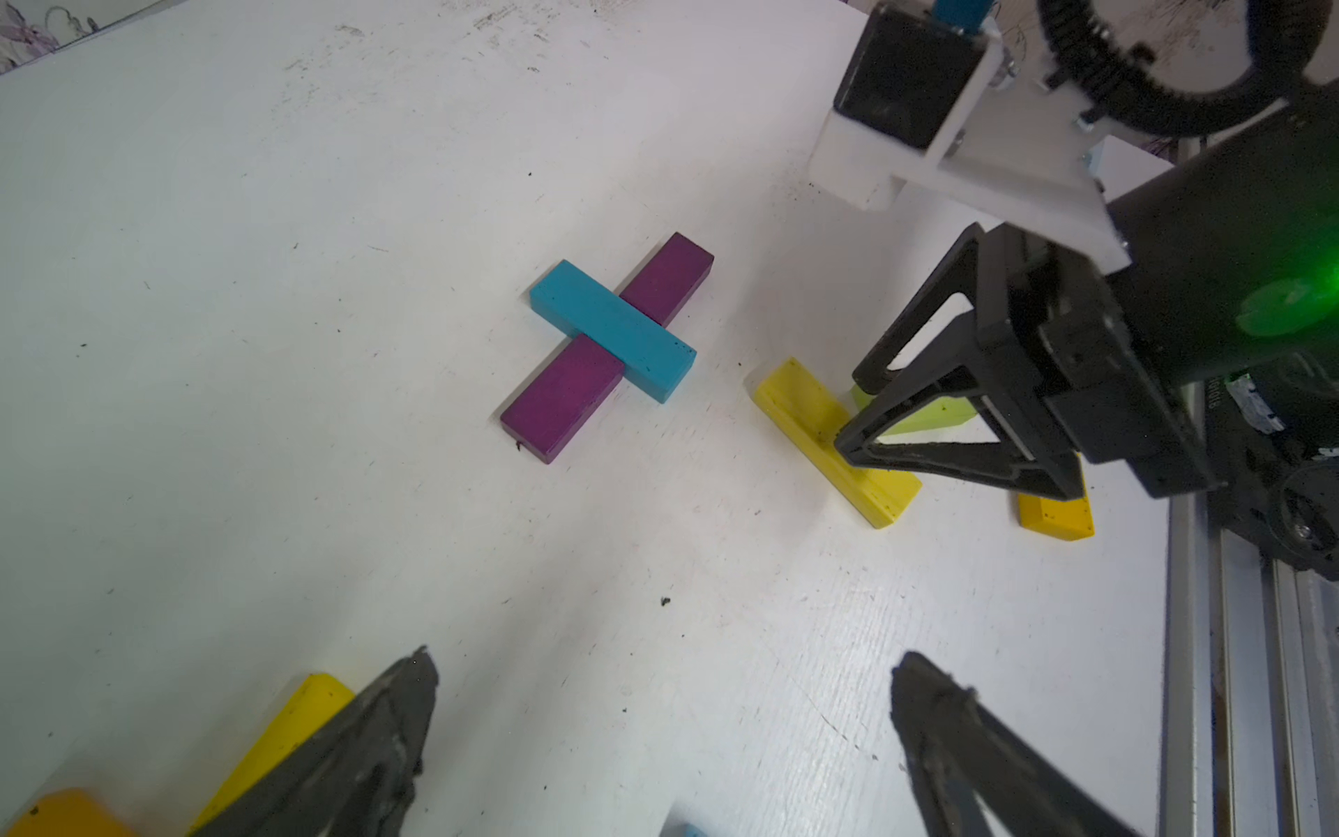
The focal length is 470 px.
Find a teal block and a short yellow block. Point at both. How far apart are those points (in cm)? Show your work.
Teal block: pixel (569, 298), depth ~ 24.9 cm
Short yellow block: pixel (1057, 518), depth ~ 23.7 cm
Gap across the image ~ 27.2 cm
Depth gap = 24.9 - 23.7 = 1.2 cm
Distance = sqrt(gap across the image**2 + depth gap**2) = sqrt(27.2**2 + 1.2**2) = 27.2 cm
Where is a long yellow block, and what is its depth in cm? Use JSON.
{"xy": [797, 402], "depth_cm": 24.3}
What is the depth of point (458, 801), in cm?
16.8
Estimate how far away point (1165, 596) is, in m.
0.244
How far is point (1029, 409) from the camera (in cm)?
15.3
